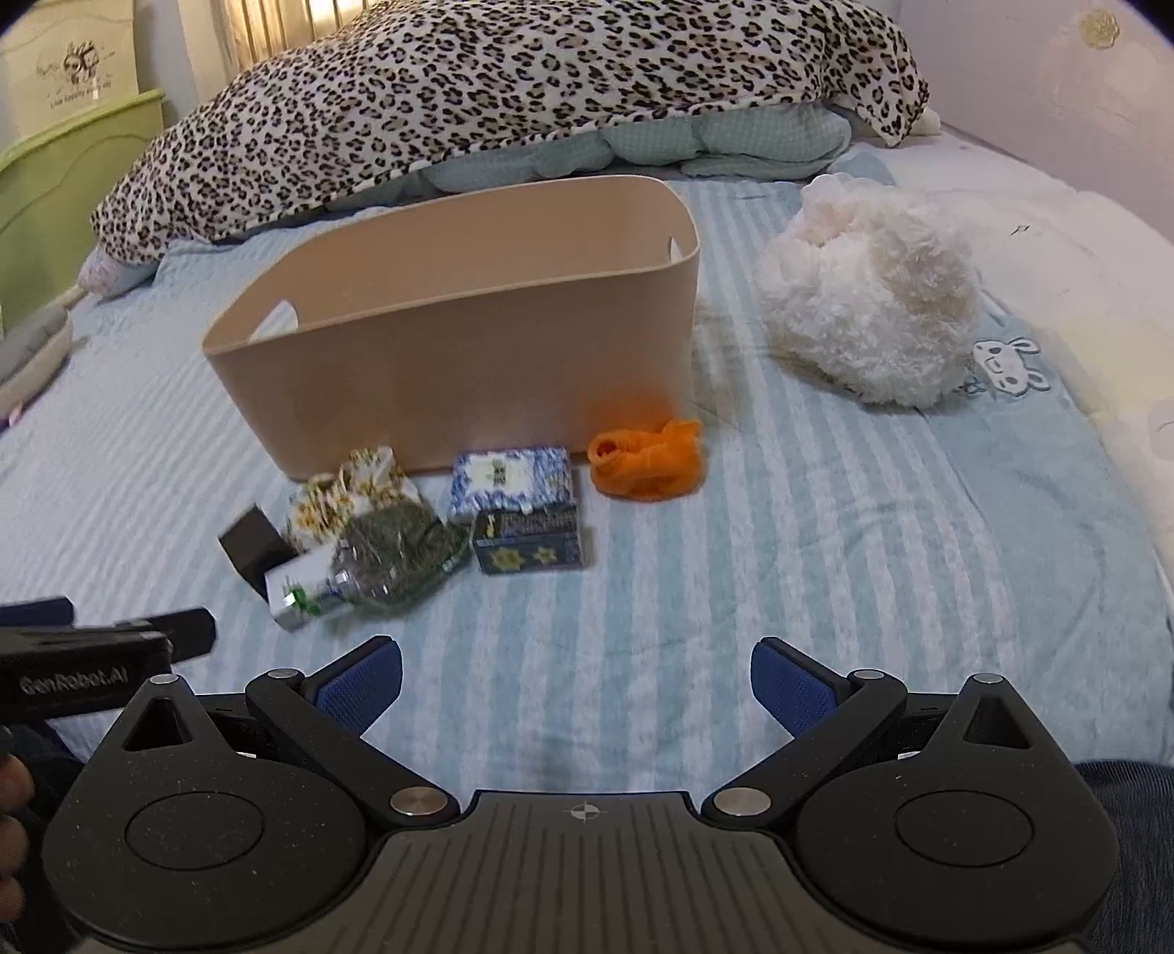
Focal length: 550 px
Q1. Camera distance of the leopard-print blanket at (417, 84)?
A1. Approximately 59.9 cm

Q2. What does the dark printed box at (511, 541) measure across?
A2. Approximately 2.7 cm

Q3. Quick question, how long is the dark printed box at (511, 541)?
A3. Approximately 5.1 cm

